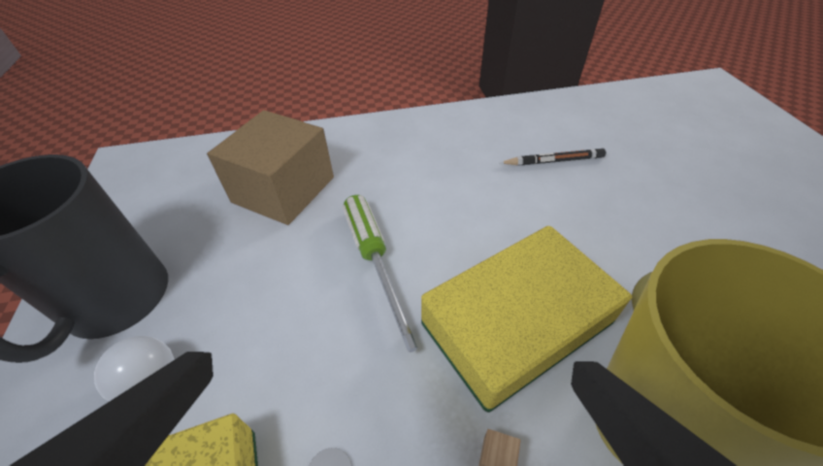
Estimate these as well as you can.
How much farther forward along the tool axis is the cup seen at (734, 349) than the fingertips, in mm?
86 mm.
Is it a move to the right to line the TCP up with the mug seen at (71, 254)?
No.
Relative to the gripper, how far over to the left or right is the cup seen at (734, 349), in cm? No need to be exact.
17 cm right.
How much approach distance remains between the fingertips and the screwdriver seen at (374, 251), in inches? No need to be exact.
8 in.
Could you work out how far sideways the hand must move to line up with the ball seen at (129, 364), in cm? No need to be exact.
15 cm left.
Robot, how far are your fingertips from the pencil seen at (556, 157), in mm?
331 mm.
